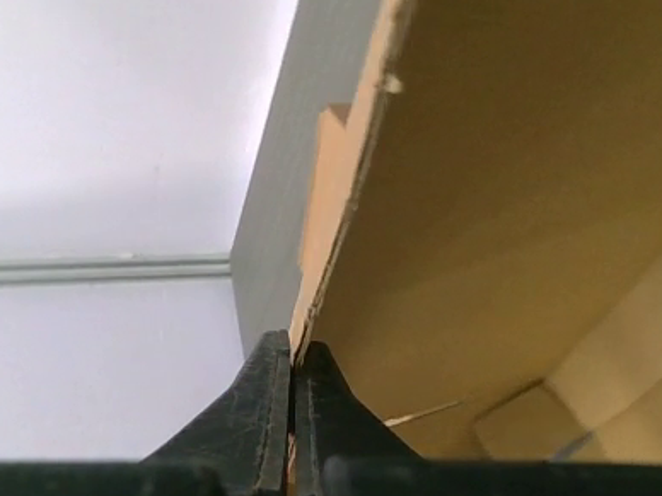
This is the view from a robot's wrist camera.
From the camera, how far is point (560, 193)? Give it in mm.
From the viewpoint of this photo, point (560, 193) is 156 mm away.
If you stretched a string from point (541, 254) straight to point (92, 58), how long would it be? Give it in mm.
In the real scene, point (541, 254) and point (92, 58) are separated by 581 mm, point to point.
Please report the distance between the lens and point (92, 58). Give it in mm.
The scene depth at point (92, 58) is 648 mm.
